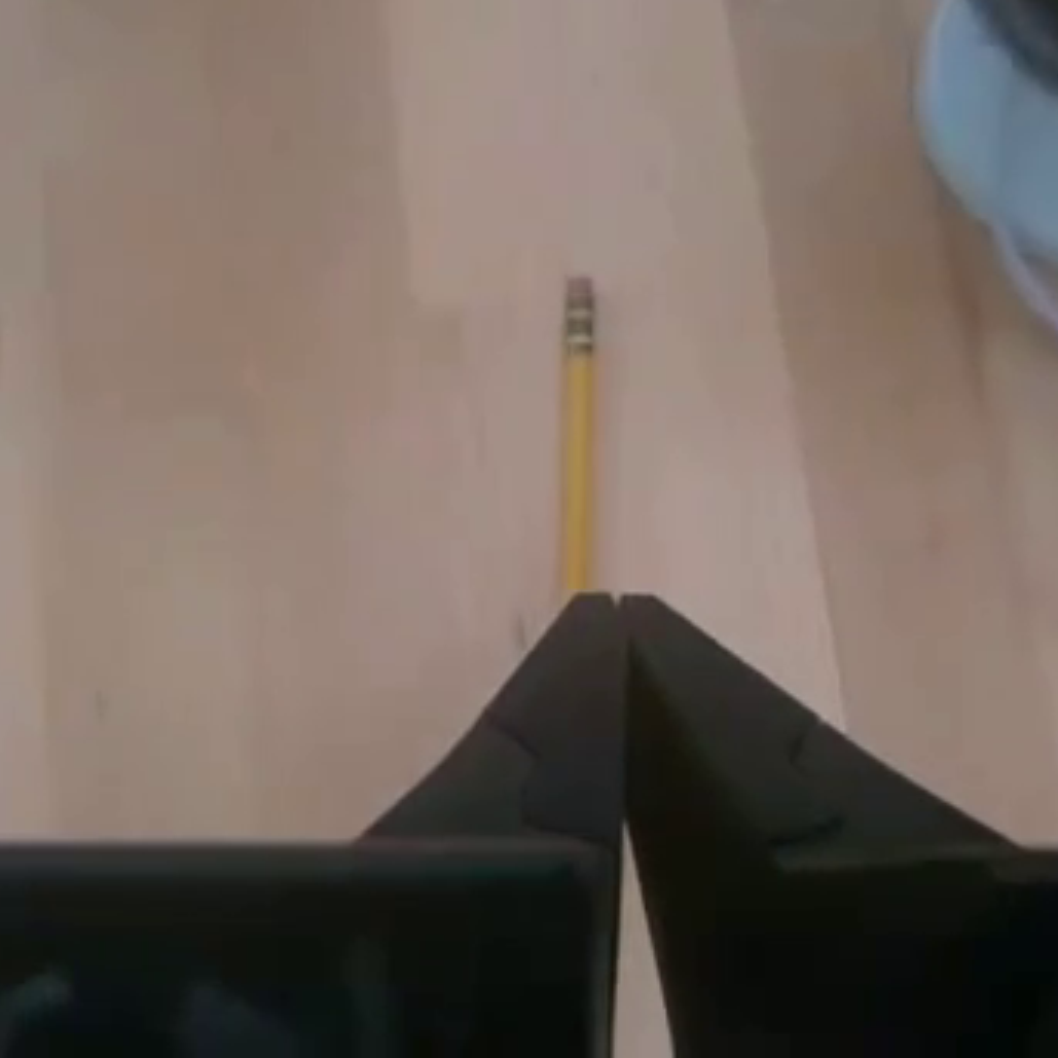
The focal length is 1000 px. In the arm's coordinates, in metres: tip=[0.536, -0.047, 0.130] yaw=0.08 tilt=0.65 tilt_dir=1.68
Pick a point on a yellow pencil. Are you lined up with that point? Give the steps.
Yellow pencil: pixel (575, 439)
Going straight down, the gripper lands at: (571, 731)
Error right in the picture ≈ 0.001 m
Error up in the picture ≈ 0.071 m
Picture right, in the arm's axes = (cos(yaw), sin(yaw)) = (cos(0.08), sin(0.08)) = (0.997, 0.080)
Picture up, in the arm's axes = (-sin(yaw), cos(yaw)) = (-0.080, 0.997)
Move = error right × picture right + error up × picture up = 0.001 × (0.997, 0.080) + 0.071 × (-0.080, 0.997) = (-0.005, 0.071) m
New position = tip + move = (0.536, -0.047) + (-0.005, 0.071) = (0.531, 0.024) m
Length of the move = √((-0.005)² + 0.071²) = 0.071 m
Lined up (within 0.02 m)? 0.071 ≥ 0.02, so no
